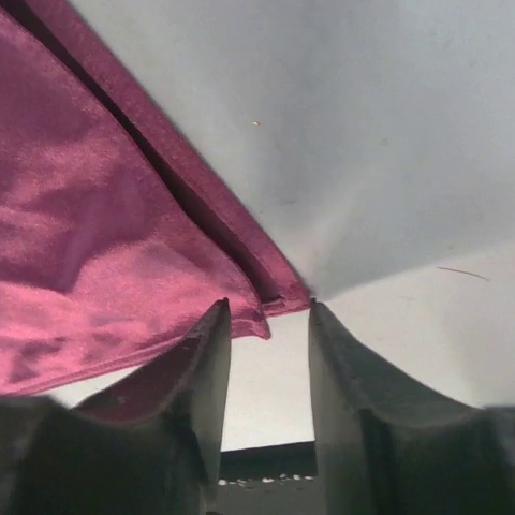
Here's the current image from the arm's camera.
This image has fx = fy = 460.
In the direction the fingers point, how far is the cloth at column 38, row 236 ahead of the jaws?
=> 0.9 in
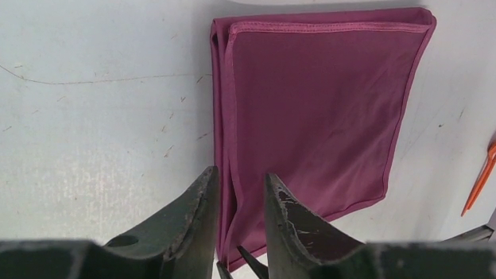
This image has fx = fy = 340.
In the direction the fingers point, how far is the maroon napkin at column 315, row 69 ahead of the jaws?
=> 6.2 in
